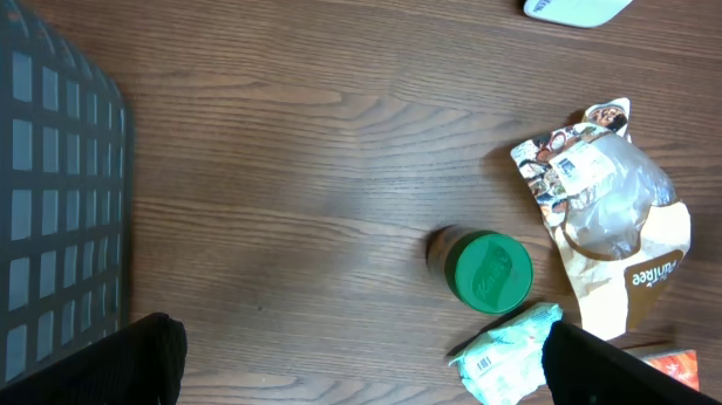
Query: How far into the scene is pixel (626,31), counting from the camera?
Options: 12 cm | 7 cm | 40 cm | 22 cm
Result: 40 cm
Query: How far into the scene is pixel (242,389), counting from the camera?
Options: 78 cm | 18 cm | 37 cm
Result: 37 cm
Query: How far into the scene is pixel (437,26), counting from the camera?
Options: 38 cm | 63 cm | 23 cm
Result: 38 cm
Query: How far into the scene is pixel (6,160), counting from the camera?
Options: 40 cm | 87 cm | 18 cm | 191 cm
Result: 18 cm
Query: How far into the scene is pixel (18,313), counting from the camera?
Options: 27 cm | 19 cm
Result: 19 cm
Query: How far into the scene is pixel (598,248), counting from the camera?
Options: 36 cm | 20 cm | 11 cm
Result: 36 cm
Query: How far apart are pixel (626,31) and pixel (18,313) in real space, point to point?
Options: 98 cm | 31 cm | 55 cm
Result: 55 cm
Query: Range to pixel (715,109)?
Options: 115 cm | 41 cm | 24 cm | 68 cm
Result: 41 cm
